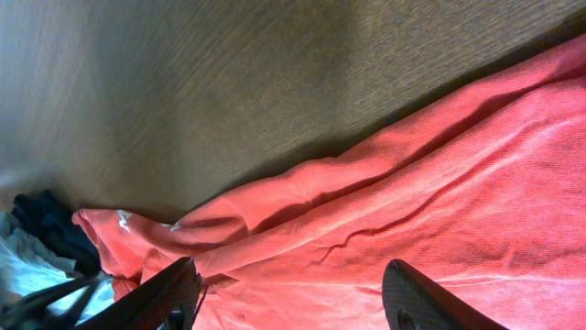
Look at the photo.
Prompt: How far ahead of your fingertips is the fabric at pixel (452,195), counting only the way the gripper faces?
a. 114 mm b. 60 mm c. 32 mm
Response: b.

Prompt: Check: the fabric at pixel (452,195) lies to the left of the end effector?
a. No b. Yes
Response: a.

